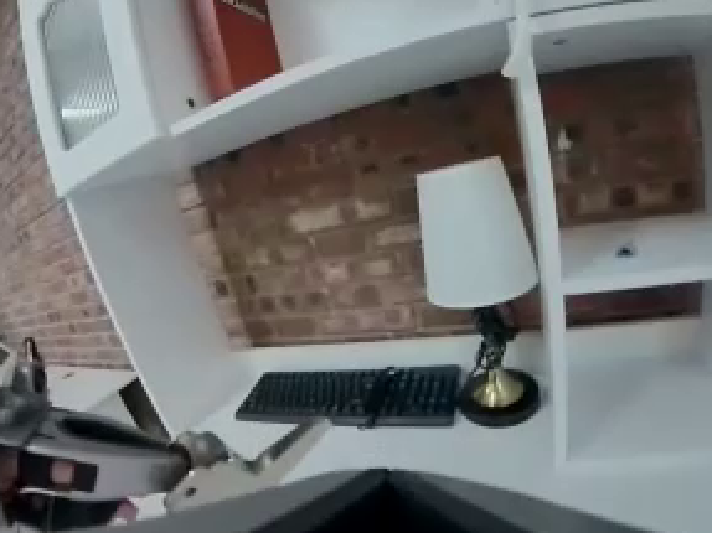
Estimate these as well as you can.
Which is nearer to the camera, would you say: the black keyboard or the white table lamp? the white table lamp
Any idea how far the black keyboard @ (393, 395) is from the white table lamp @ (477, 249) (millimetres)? about 315 millimeters
